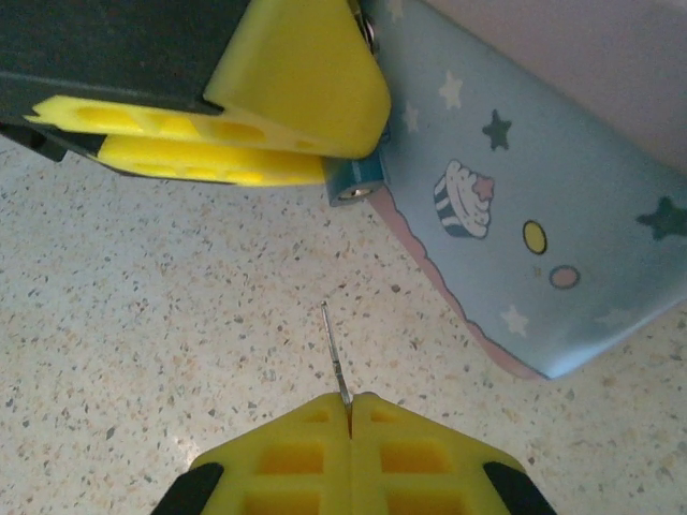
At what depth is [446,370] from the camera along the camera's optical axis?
0.510 feet

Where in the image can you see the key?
(333,349)

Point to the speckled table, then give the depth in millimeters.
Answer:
[149, 321], 198 millimeters

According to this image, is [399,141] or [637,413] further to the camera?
[637,413]

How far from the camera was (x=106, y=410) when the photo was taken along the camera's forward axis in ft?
0.607

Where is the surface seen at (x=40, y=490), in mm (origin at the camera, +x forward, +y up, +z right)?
(178, -98, -130)

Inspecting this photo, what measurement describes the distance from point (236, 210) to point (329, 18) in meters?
0.151

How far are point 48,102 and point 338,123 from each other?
0.048m

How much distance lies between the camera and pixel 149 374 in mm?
187

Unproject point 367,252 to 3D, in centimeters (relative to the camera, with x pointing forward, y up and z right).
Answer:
(18.4, 0.4, 1.0)

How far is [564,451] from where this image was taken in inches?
5.34

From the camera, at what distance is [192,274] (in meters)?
0.203

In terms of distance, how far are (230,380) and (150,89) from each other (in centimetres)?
13.9

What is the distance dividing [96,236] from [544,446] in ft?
0.777

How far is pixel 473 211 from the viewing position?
8.4 centimetres

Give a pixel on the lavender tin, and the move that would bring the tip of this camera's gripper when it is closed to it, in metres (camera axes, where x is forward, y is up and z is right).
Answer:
[516, 204], offset (-0.019, 0.045, 0.029)

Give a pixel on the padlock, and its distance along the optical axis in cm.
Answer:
(351,184), 9.2 cm

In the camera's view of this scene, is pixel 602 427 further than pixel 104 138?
Yes

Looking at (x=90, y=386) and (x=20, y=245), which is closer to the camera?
(x=90, y=386)

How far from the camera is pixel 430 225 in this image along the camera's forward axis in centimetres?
10.0

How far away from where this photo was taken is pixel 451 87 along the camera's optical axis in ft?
0.255
